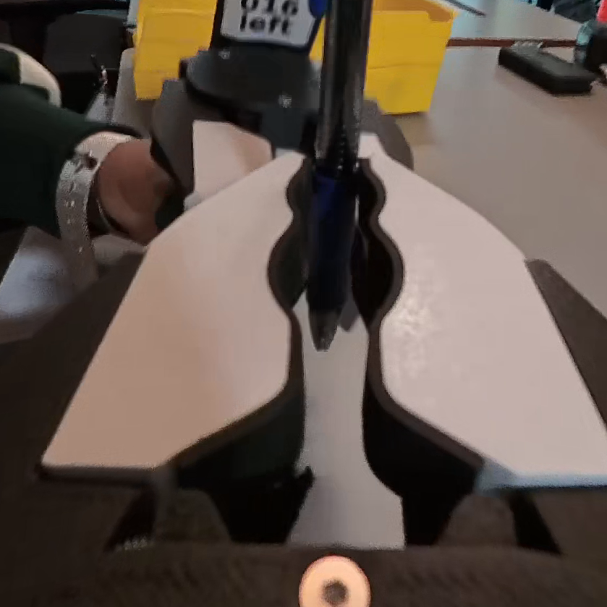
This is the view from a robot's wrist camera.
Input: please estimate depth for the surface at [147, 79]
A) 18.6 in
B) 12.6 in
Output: A) 18.6 in
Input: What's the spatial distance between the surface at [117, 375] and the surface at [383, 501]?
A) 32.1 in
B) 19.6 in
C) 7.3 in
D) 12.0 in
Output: C) 7.3 in
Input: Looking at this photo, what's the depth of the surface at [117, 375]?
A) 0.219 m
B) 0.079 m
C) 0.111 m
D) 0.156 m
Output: B) 0.079 m
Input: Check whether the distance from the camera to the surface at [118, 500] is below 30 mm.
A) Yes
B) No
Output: B) No
